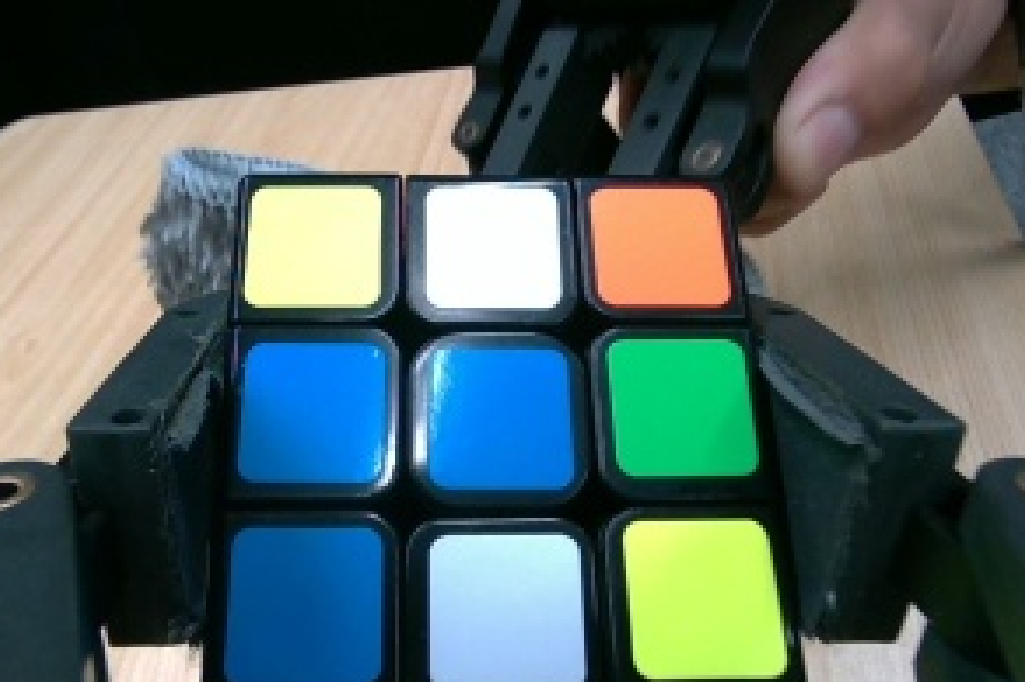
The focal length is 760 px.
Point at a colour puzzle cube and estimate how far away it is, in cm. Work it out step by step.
Position in the image: (502, 543)
Edge pixels: (229, 445), (771, 445)
Size in pixels = 771 - 229 = 542 px
Actual size ≈ 5.9 cm
Distance from the camera = focal length * actual size / size in pixels = 760 * 5.9 / 542 = 8.3 cm
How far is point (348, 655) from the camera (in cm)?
7.5
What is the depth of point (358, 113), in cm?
45.8
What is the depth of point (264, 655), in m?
0.075
